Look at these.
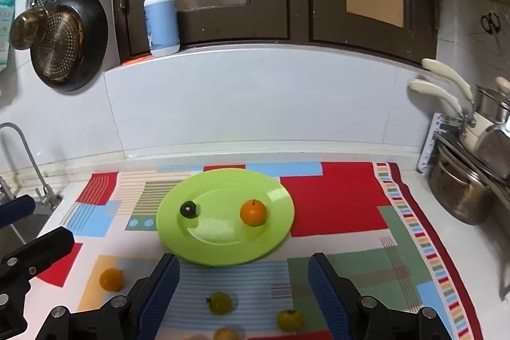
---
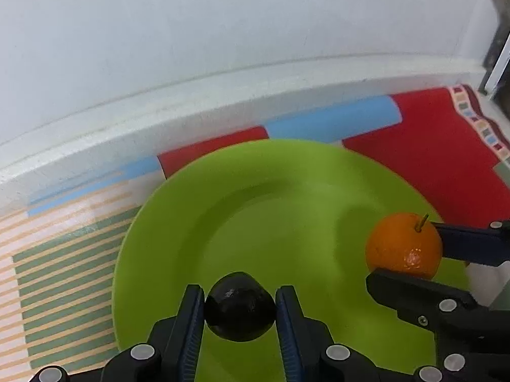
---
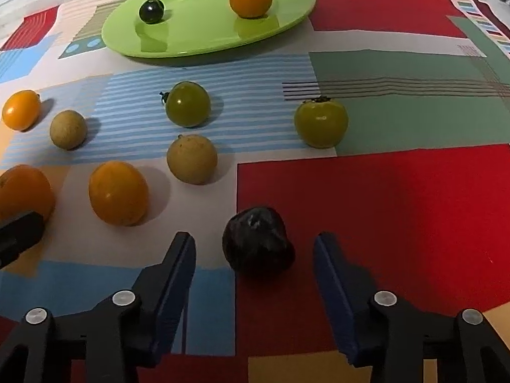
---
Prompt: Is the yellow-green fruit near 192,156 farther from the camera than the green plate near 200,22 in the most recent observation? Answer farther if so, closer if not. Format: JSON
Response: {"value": "closer"}

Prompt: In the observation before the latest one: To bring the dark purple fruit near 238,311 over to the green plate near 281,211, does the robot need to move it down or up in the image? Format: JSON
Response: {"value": "up"}

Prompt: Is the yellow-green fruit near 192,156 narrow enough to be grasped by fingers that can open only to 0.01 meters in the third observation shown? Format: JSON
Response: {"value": false}

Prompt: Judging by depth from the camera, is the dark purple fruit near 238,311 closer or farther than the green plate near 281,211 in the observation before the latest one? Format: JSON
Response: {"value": "closer"}

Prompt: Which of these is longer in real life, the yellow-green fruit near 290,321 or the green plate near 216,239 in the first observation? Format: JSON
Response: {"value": "green plate"}

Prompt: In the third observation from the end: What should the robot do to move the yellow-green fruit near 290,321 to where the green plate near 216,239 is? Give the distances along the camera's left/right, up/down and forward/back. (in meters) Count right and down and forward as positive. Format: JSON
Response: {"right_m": -0.089, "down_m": -0.067, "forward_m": 0.119}

